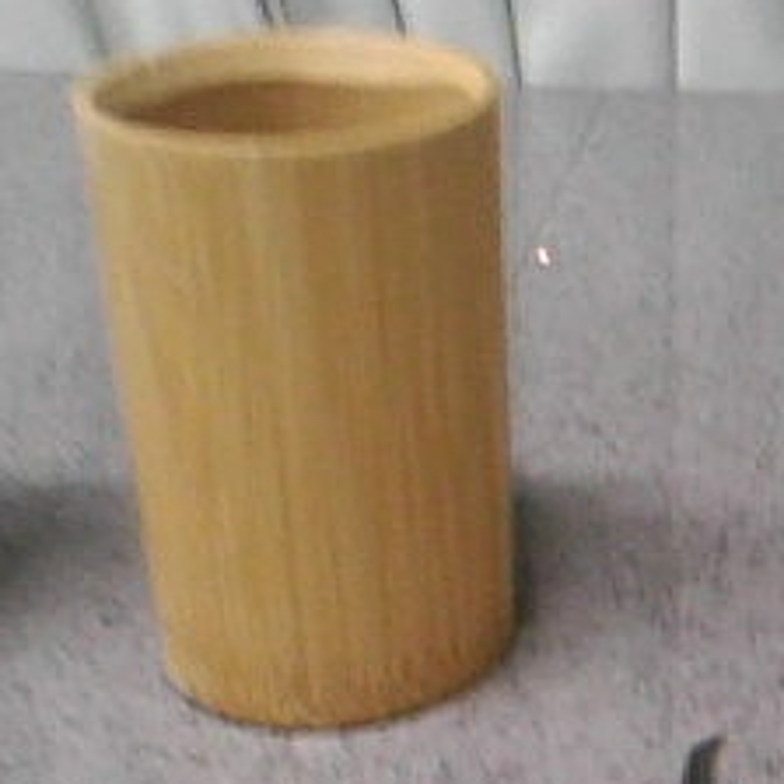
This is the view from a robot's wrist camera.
The breadth of the yellow-brown bamboo cylinder is about 7.6 cm.
Relative to the camera, the yellow-brown bamboo cylinder sits at a depth of 30.6 cm.
Tip to tip, the yellow-brown bamboo cylinder measures about 14.6 cm.
